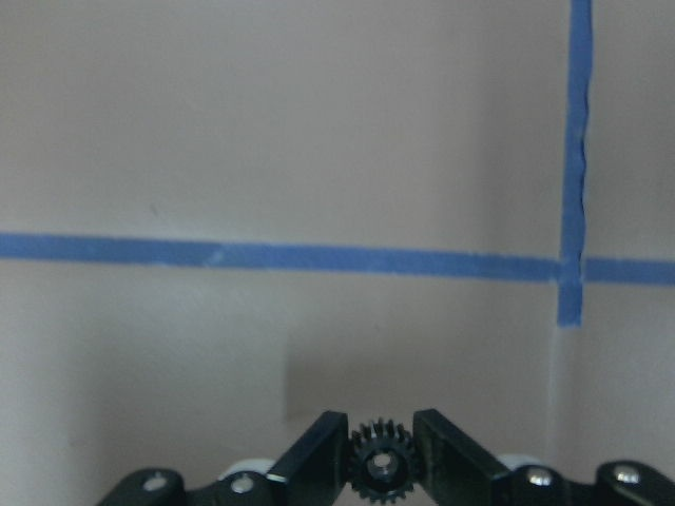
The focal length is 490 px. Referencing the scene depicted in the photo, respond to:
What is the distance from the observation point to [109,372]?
7.45 inches

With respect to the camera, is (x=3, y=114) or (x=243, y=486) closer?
(x=243, y=486)

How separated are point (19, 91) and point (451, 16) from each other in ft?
0.555

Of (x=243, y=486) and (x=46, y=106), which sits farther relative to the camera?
(x=46, y=106)

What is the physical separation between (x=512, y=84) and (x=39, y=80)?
0.183 meters

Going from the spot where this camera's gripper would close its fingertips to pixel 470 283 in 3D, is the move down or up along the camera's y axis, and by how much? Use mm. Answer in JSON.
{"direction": "up", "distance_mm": 46}

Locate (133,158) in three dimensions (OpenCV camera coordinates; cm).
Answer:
(-8.0, -3.7, 18.8)

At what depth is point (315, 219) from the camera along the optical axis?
191 mm

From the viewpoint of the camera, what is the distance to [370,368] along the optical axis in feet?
0.631

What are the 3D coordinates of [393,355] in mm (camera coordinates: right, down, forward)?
(21, 40, 192)

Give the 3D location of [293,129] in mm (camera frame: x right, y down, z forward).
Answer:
(-18, -49, 190)

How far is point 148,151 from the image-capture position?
0.618 ft

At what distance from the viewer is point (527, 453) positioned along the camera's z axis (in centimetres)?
19.5

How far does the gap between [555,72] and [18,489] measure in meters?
0.266

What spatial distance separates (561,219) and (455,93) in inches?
2.57

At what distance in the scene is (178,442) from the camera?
0.625 feet

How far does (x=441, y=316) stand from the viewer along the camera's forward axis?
0.193 meters

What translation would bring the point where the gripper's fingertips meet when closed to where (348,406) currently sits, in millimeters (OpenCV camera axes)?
(-9, 2, 32)

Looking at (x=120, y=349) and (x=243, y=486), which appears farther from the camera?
(x=120, y=349)

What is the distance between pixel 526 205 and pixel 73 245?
0.581 feet

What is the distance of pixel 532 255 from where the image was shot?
19.3 cm

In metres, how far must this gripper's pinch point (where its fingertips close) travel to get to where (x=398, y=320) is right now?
0.046

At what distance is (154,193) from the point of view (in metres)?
0.189

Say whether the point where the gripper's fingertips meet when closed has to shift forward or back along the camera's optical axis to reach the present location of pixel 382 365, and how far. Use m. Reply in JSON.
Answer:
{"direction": "forward", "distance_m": 0.032}

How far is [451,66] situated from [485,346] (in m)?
0.111
